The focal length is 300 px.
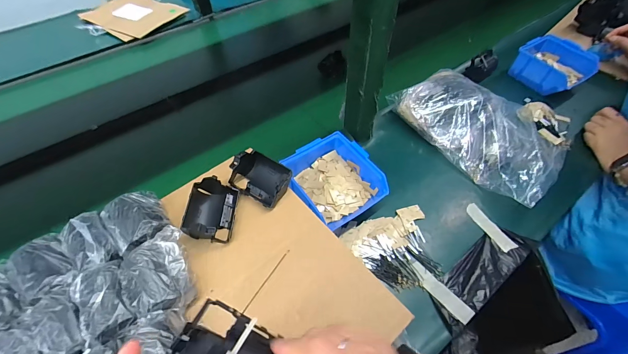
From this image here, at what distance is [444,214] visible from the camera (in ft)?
1.617

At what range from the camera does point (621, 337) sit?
698 millimetres

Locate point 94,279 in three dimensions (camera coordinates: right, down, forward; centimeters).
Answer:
(-21.0, 9.8, 28.3)

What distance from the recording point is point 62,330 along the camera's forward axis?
0.857 ft

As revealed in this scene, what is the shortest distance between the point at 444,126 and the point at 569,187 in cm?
24.3

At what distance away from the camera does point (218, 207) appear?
1.200 feet

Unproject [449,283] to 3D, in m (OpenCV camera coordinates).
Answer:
(0.194, 0.152, 0.423)

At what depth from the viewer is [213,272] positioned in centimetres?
32.8

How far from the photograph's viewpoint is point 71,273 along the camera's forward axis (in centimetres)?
29.3

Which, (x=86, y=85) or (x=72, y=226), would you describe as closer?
(x=72, y=226)

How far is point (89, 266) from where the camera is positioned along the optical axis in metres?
0.292

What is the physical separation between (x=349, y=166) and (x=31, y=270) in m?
0.419

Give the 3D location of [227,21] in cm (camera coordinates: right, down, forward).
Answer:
(-28.0, -49.9, 95.3)

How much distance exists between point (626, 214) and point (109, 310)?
81.1 centimetres

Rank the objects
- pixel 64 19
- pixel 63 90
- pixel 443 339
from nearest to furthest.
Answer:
1. pixel 443 339
2. pixel 63 90
3. pixel 64 19

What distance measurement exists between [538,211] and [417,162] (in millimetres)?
200

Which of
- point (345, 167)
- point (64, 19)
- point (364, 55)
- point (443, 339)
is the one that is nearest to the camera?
point (443, 339)

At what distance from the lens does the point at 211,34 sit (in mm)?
938

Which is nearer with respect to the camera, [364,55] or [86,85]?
[364,55]

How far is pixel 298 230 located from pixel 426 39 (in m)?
0.695

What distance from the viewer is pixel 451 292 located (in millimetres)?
413

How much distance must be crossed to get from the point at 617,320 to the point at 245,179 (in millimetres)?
932
